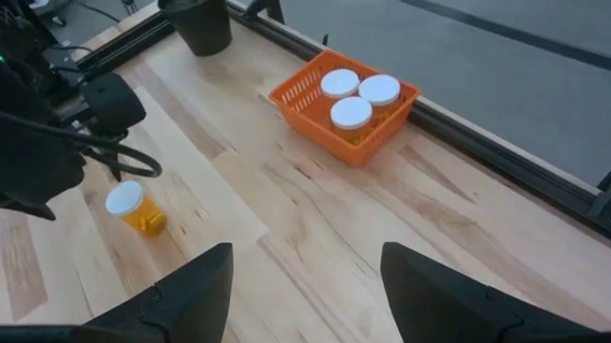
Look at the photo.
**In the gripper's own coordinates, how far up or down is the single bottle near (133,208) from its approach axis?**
down by 9.5 centimetres

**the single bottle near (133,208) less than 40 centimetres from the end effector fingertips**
yes

